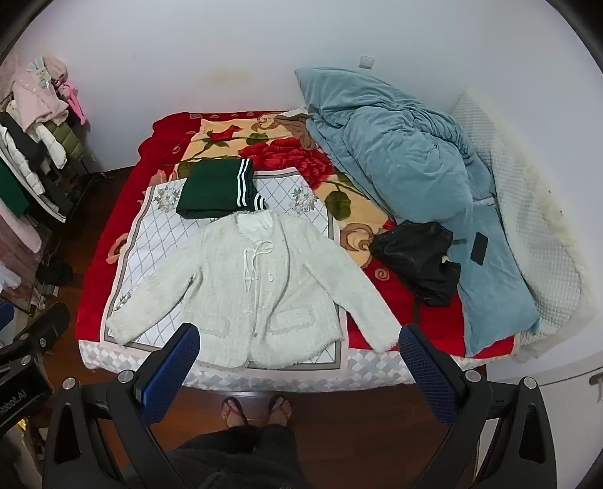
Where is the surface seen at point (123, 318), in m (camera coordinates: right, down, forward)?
(-0.617, 0.249, 0.613)

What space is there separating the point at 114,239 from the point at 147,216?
0.601 ft

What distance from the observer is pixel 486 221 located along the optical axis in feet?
3.082

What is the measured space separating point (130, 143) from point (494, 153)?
2.478m

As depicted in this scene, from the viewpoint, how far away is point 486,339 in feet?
2.234

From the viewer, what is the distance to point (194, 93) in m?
1.177

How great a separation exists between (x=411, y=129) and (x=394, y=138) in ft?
0.402

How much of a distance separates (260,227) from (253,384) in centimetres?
55.9

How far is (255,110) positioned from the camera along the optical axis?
1354 millimetres

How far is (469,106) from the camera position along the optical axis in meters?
1.083

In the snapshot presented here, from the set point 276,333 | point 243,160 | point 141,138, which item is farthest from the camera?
point 141,138

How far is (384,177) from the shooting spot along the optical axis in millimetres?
869

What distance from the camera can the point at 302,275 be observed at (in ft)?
2.653

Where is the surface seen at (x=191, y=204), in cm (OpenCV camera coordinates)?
(-41.7, -15.4, 81.7)

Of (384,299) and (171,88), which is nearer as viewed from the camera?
(384,299)

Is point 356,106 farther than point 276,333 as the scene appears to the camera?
Yes

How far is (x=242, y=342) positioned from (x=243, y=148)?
3.132 ft

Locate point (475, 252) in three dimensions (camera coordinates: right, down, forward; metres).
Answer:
(0.795, 0.030, 0.865)

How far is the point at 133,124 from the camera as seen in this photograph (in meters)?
1.231

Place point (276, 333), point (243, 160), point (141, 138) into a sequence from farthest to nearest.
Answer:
1. point (141, 138)
2. point (243, 160)
3. point (276, 333)

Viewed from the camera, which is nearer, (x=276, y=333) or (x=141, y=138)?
(x=276, y=333)

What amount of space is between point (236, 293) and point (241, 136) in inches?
35.71

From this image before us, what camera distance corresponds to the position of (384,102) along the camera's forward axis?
95.7cm
